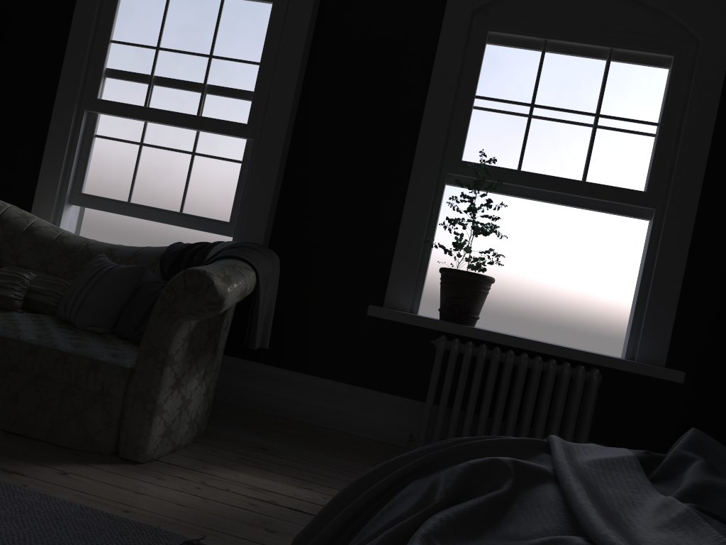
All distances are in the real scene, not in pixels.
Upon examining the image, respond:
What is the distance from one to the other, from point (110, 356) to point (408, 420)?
82.4 inches

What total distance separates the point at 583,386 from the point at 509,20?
2.52 metres

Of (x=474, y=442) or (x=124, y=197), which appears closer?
(x=474, y=442)

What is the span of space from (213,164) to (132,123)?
73 centimetres

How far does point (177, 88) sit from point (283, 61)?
0.84m

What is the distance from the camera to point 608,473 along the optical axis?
143 centimetres

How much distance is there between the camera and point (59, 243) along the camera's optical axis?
415 centimetres

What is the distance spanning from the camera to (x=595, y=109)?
4.17 m

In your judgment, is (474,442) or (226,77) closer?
(474,442)

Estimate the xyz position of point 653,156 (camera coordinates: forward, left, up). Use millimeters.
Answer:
(4086, -1887, 835)

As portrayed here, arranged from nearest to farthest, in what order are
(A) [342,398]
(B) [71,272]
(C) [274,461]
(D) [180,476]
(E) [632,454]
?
(E) [632,454] < (D) [180,476] < (C) [274,461] < (B) [71,272] < (A) [342,398]

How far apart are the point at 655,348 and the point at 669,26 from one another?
6.90 ft

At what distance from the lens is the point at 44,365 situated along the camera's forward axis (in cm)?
300

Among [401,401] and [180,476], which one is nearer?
[180,476]

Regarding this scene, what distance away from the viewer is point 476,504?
116 cm

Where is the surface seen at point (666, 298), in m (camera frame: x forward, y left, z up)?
(4.00, -1.93, -0.08)

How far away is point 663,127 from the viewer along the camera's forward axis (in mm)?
4076

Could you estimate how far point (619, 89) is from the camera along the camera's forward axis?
415 centimetres

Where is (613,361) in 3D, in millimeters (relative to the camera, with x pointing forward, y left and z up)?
(3887, -1550, -472)

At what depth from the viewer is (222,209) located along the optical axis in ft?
15.2

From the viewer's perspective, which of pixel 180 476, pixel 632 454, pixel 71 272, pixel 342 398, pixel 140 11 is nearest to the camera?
pixel 632 454

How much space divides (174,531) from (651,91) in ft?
12.6

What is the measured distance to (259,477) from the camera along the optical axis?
3070mm
